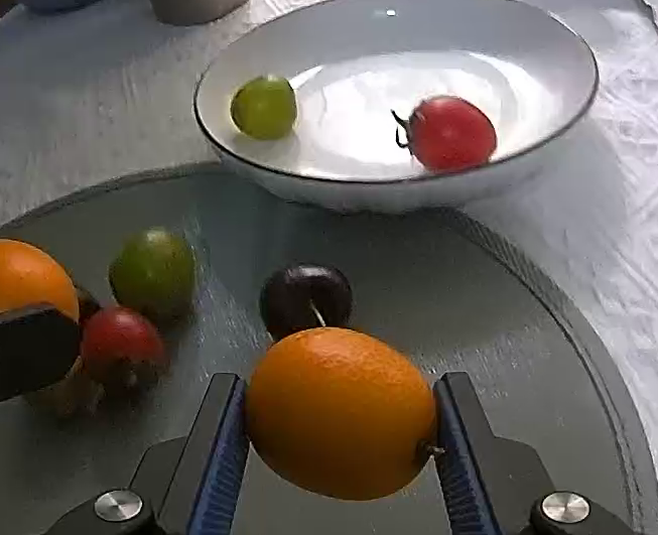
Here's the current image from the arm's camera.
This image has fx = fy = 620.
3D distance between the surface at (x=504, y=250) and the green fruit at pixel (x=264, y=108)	0.116 metres
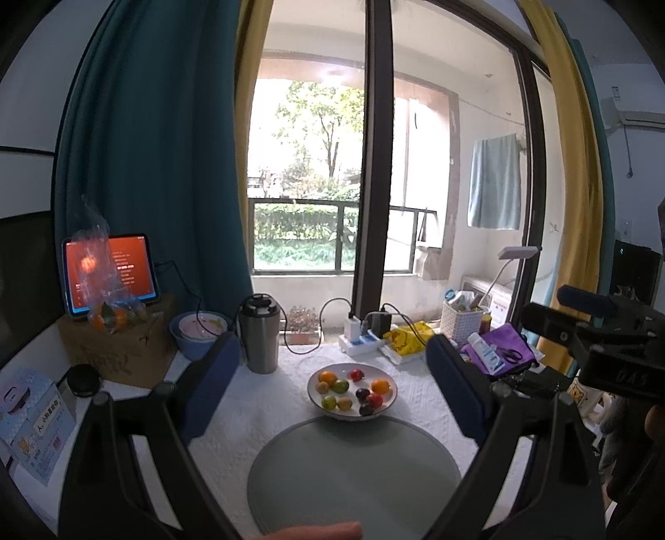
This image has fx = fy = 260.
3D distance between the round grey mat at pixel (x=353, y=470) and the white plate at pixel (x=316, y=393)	0.189 metres
